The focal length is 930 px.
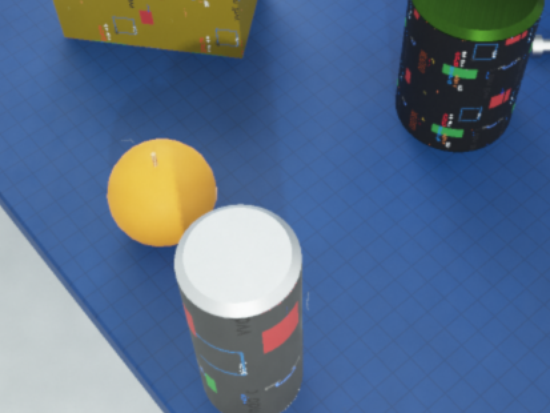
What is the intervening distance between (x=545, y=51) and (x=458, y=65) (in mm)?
131

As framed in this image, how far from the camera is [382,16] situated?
635mm

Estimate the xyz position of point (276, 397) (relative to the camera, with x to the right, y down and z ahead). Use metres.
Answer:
(0.001, 0.094, 0.465)

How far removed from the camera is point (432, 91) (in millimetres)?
529

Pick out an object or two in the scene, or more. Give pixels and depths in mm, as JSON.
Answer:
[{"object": "can", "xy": [466, 45], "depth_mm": 487}]

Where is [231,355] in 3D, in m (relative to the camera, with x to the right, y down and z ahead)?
(-0.019, 0.065, 0.411)

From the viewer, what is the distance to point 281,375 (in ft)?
1.461

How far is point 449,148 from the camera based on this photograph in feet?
1.858

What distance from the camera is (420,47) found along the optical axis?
1.675 feet

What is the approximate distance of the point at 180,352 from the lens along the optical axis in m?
0.511

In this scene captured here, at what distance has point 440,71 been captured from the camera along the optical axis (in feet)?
1.679

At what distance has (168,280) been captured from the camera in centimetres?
53.4
